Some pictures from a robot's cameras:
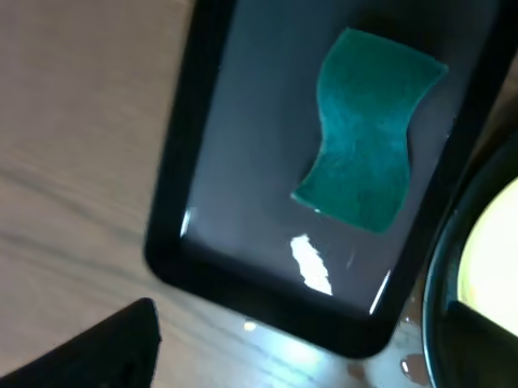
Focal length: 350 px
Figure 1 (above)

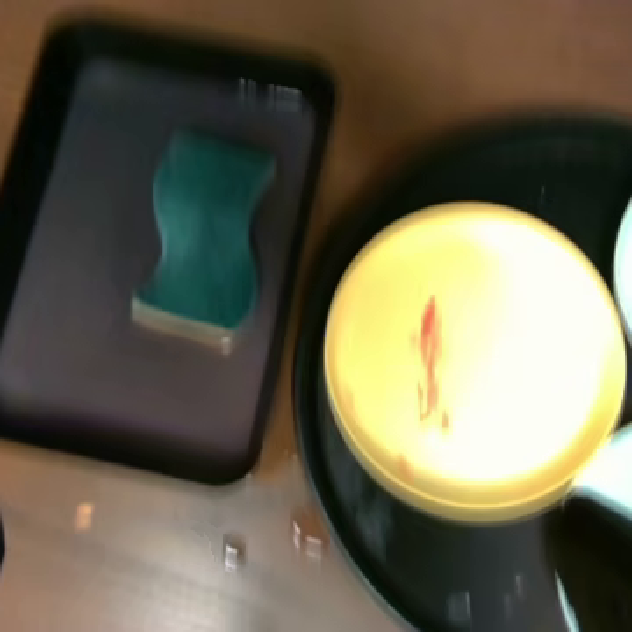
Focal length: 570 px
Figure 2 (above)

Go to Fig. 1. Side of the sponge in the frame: right.
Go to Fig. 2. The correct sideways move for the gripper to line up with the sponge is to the left.
